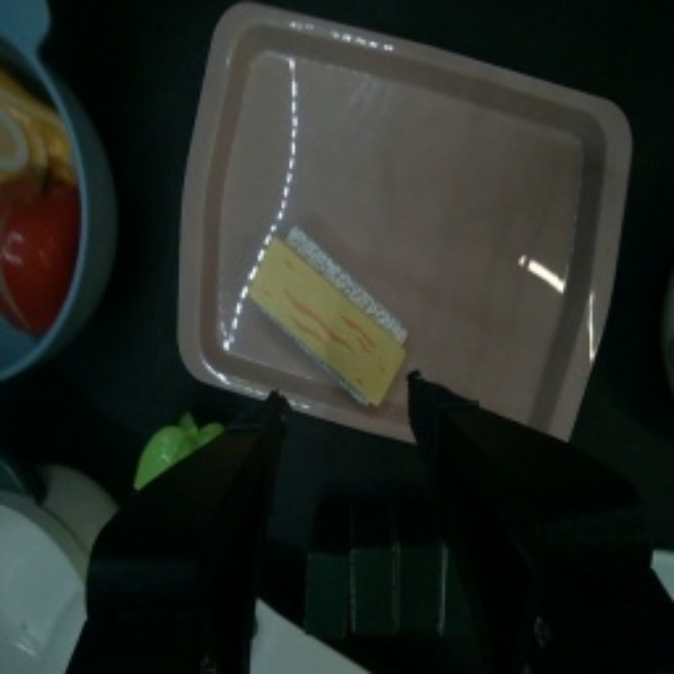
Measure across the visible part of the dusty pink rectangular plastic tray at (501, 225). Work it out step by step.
Actual size ≈ 24.1 cm
Edges: (184, 186), (608, 292)
Apparent size = √((608 − 184)² + (292 − 186)²) = 437 px
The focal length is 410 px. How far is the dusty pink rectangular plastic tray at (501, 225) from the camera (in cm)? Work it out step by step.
Depth = focal length × actual size / apparent size = 410 × 24.1 / 437 = 22.6 cm
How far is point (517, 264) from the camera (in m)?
0.23
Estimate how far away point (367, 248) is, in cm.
23.7
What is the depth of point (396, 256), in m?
0.24
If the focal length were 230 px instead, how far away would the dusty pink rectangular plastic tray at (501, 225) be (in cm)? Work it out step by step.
Depth = focal length × actual size / apparent size = 230 × 24.1 / 437 = 12.7 cm
